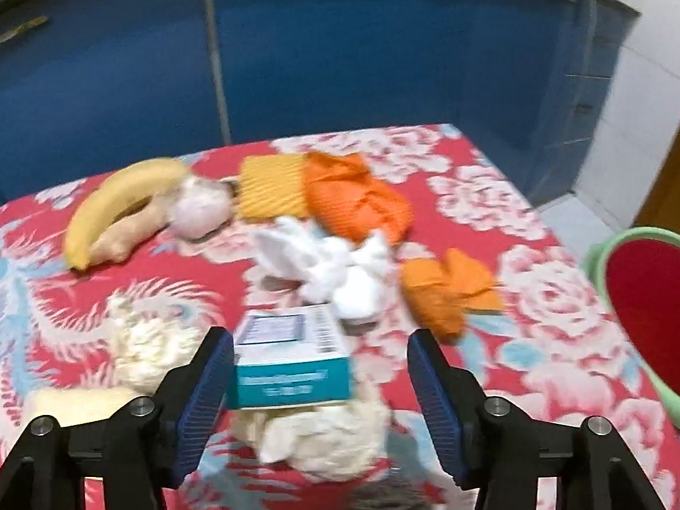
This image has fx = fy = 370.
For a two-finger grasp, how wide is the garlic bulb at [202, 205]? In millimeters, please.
Approx. 48 mm

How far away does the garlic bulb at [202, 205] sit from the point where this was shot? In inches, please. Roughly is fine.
Approx. 10 in

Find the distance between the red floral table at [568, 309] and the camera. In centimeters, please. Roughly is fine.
Approx. 22 cm

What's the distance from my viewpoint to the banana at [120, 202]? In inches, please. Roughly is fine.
Approx. 11 in

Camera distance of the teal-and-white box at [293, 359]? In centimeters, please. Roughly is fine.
Approx. 13 cm

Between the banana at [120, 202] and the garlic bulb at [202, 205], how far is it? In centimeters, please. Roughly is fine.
Approx. 9 cm

